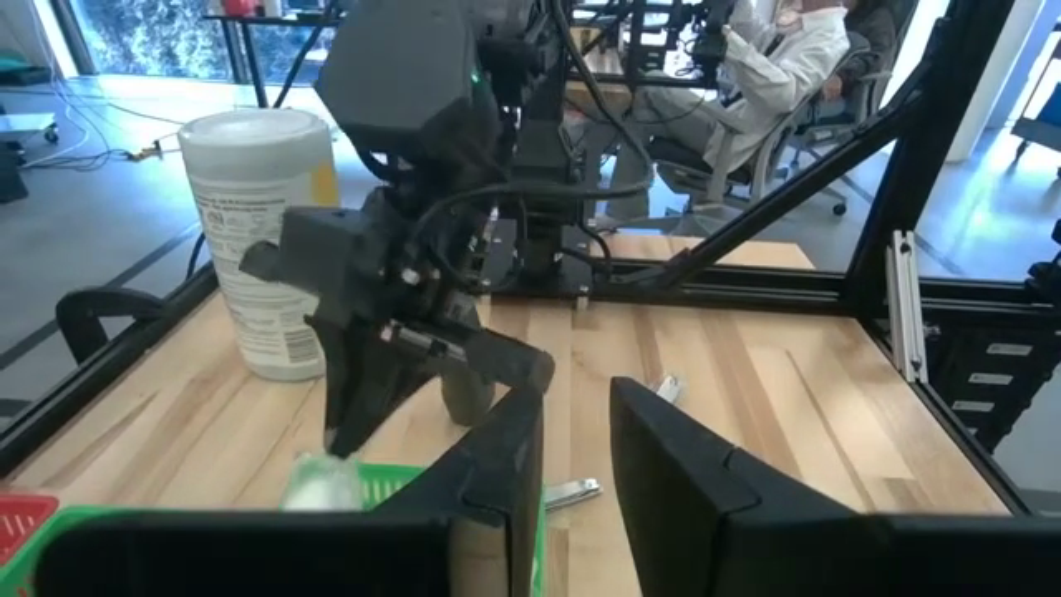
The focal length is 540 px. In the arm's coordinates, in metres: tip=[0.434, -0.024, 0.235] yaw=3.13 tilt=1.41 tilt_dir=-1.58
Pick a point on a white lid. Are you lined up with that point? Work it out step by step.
White lid: at (241, 126)
Where the gripper would land if it went straight down: below the image
Gap right in the image: about -0.232 m
Gap up in the image: about 0.324 m
Image right, in the arm's axes = (cos(yaw), sin(yaw)) = (cos(3.13), sin(3.13)) = (-1.000, 0.012)
Image up, in the arm's axes = (-sin(yaw), cos(yaw)) = (-0.012, -1.000)
Move = gap right * image right + gap up * image up = -0.232 * (-1.000, 0.012) + 0.324 * (-0.012, -1.000) = (0.228, -0.327) m
Goal = tip + move = (0.434, -0.024) + (0.228, -0.327) = (0.662, -0.351) m
Length of the move = sqrt(0.228^2 + (-0.327)^2) = 0.399 m
Lined up (within 0.02 m)? 0.399 >= 0.02, so no
